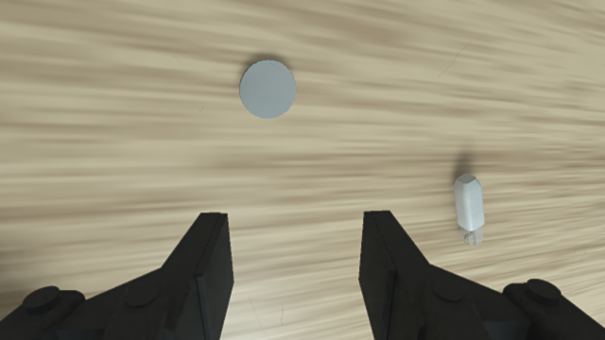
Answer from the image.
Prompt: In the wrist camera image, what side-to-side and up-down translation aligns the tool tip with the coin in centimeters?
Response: 1.1 cm left, 3.0 cm up

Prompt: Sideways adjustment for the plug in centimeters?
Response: 10.5 cm right

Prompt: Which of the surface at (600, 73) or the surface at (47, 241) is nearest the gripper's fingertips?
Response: the surface at (47, 241)

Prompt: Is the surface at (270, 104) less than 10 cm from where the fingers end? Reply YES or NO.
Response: YES

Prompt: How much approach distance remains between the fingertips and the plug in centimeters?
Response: ~10.2 cm

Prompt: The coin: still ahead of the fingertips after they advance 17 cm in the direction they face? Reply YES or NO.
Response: NO

